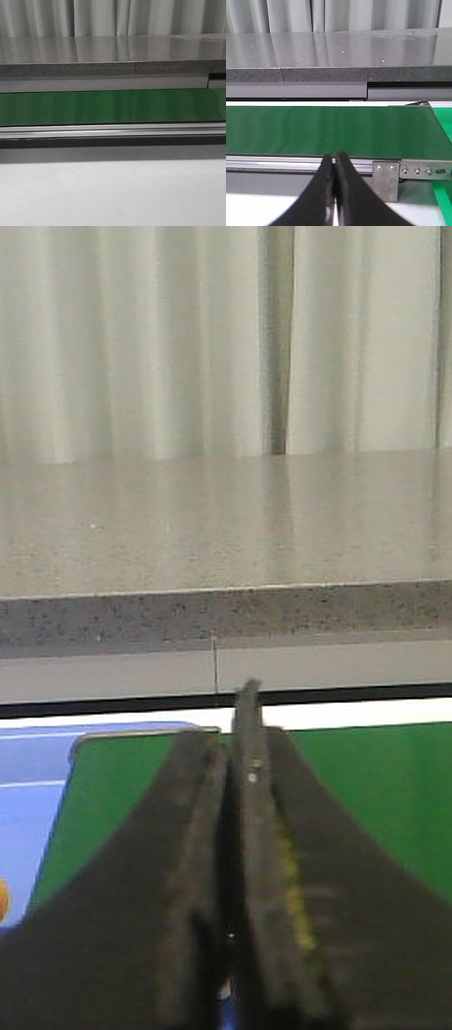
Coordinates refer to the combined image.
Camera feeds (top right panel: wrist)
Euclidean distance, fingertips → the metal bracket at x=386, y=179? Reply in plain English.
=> My estimate: 200 millimetres.
